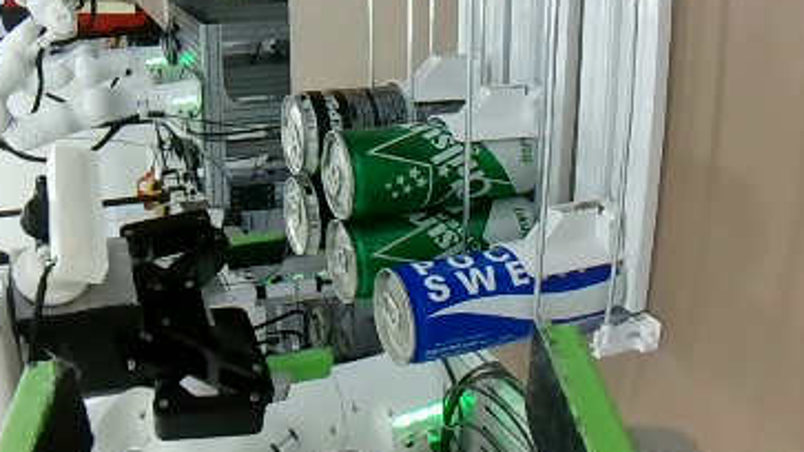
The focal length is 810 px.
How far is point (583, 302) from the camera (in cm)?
41.9
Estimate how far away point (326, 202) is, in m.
0.525
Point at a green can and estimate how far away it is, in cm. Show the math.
Location: (399, 169)
Opposite edges: (425, 122), (433, 208)
Size in the image = sqrt((433 - 425)**2 + (208 - 122)**2) = 86 px
True size ~ 5.2 cm
Distance from the camera = focal length * true size / size in the image = 810 * 5.2 / 86 = 49.0 cm
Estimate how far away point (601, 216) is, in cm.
42.7
